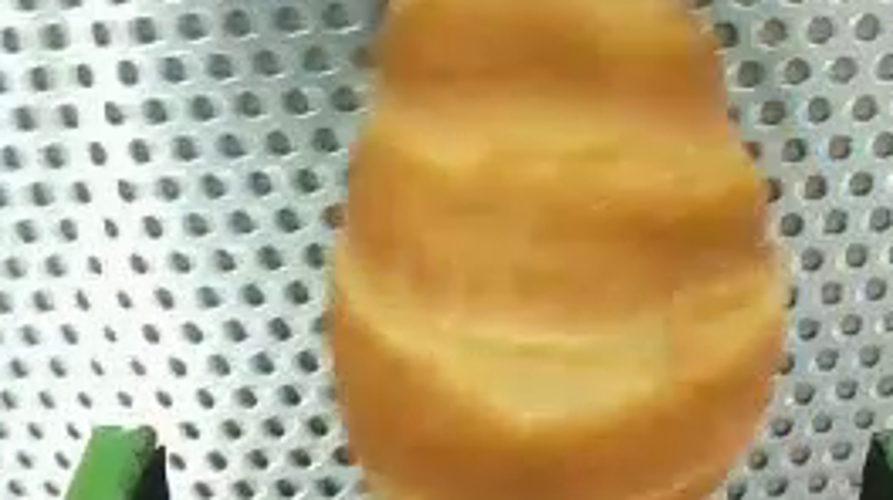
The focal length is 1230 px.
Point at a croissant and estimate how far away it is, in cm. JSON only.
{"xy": [546, 329], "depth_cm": 15.9}
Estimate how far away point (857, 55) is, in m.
0.197
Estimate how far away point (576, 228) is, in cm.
15.9
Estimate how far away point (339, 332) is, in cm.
17.6
